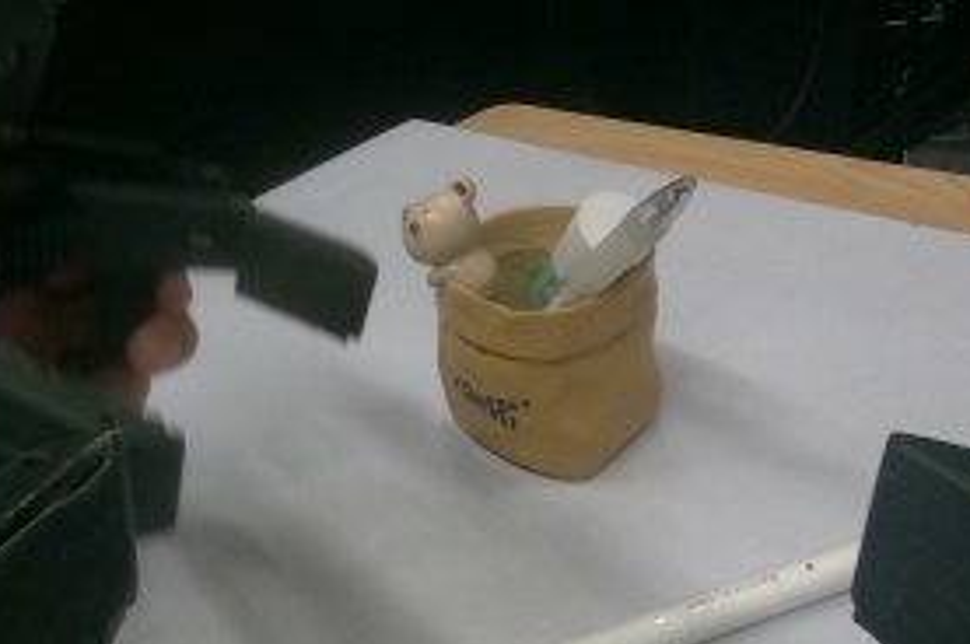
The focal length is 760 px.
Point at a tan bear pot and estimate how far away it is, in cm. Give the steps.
Position in the image: (555, 390)
Opposite edges: (439, 343), (653, 343)
Size in pixels = 653 - 439 = 214 px
Physical size ≈ 7.5 cm
Distance from the camera = focal length * physical size / size in pixels = 760 * 7.5 / 214 = 26.6 cm
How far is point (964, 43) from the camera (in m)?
1.629
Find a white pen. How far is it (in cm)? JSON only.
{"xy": [747, 603], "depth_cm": 21.8}
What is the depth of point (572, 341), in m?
0.242
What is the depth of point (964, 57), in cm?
165.6
